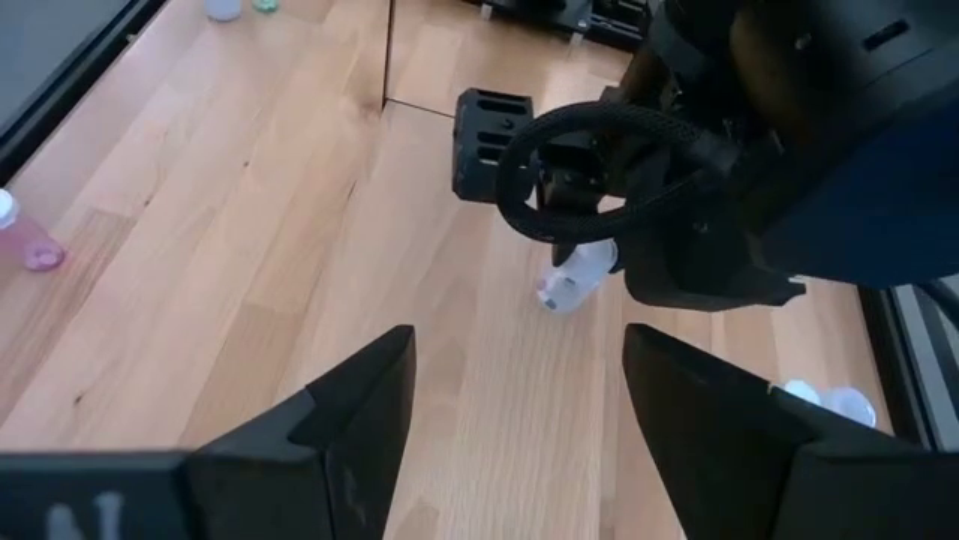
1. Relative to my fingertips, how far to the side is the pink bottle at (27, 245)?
Left by 29.7 centimetres.
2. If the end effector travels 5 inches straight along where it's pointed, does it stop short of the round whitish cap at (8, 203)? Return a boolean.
True
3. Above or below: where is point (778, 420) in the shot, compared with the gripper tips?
Below.
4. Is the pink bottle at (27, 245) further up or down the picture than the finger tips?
Up.
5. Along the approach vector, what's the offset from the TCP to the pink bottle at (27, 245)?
19.0 centimetres.
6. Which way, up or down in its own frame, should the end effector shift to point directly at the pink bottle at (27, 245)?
Down.
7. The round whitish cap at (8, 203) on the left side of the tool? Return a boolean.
True
